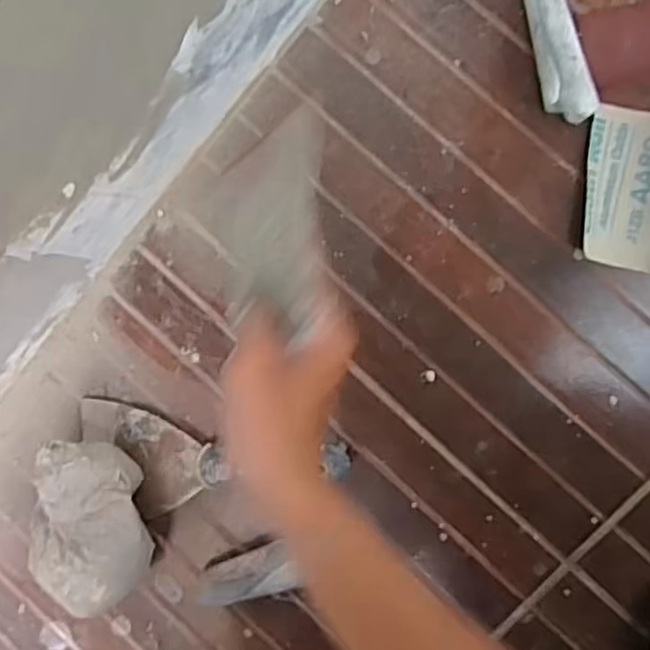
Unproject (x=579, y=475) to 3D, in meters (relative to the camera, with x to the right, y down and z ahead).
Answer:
(0.176, 0.102, 0.475)

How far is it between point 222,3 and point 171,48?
39 mm

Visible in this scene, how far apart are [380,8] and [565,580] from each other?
41.3 centimetres

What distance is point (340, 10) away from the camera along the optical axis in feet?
1.541

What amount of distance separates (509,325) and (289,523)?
20.7 centimetres

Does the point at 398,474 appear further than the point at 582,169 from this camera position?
Yes

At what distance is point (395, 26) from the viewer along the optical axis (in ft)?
1.516

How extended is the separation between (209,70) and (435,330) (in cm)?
22.4

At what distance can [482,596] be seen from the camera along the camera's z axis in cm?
50.0

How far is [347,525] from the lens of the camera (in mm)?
365

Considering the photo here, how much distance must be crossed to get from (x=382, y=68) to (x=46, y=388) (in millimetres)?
343

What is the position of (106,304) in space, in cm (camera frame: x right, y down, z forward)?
(-16.0, -1.7, 53.5)

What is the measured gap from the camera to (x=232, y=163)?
501 mm

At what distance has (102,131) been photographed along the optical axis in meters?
0.392

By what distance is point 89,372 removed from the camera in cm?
54.5

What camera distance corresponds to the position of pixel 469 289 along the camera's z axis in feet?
1.555

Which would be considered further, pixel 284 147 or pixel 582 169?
pixel 284 147

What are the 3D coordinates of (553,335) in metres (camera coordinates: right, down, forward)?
(0.156, 0.006, 0.467)

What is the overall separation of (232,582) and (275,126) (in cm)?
32.5

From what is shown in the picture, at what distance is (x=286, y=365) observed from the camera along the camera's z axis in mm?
353
